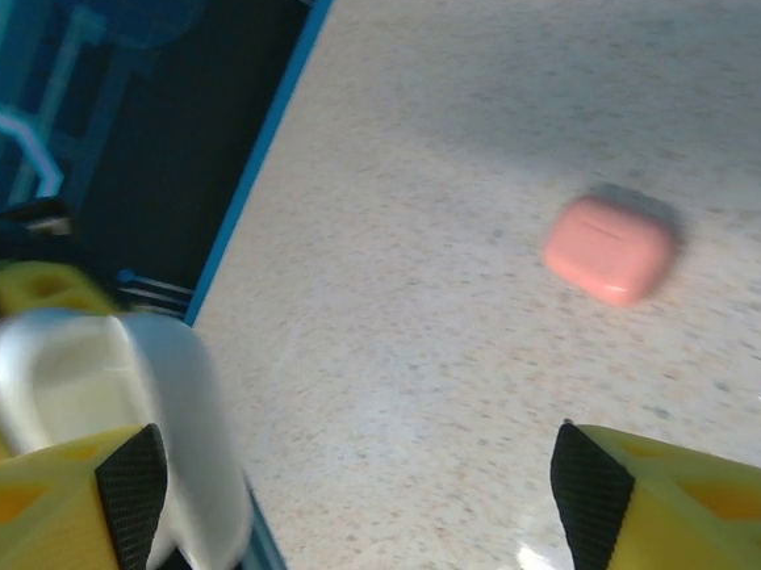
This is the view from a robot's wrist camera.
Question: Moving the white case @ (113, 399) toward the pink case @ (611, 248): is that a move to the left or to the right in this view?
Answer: right

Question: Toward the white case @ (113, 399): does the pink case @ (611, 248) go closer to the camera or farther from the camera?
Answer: closer

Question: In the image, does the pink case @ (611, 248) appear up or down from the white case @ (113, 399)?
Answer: up

